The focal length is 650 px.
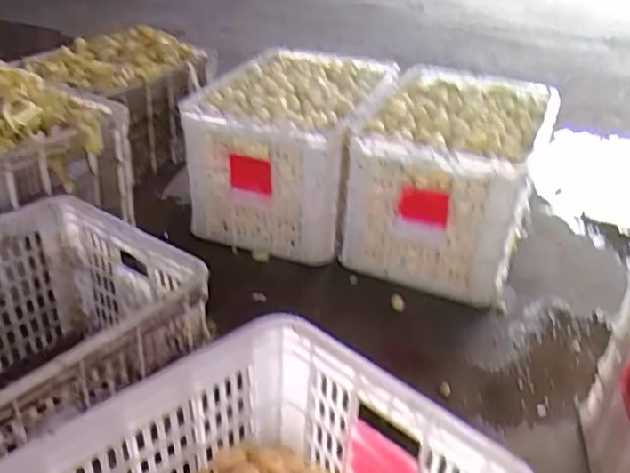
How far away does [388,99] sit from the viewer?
1422 mm

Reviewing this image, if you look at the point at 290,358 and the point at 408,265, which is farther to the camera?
the point at 408,265

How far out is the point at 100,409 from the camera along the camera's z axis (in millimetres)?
632

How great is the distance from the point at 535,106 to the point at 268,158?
0.595m

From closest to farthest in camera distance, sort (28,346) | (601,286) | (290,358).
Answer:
(290,358) < (28,346) < (601,286)

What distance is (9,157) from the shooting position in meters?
1.137

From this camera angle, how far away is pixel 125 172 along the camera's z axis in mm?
1342

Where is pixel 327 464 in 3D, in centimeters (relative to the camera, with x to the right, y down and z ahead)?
(1.5, 27.8, 78.8)

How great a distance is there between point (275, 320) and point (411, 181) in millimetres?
564

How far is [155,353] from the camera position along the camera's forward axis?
88.6cm

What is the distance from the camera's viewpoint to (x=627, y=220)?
170.1 centimetres

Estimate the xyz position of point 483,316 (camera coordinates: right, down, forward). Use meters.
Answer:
(0.336, 0.161, 1.293)

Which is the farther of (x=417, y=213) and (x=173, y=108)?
(x=173, y=108)

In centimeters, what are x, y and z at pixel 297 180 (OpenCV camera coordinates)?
(-3.4, -10.9, 127.4)

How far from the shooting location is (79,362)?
0.723m

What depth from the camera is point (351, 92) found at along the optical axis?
142.4 centimetres

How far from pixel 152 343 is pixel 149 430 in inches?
8.40

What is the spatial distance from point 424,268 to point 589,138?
3.453 ft

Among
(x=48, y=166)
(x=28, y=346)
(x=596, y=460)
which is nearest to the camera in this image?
(x=596, y=460)

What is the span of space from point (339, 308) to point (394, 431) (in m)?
0.681

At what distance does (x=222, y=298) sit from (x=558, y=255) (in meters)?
0.806

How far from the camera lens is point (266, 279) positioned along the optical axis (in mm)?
1396
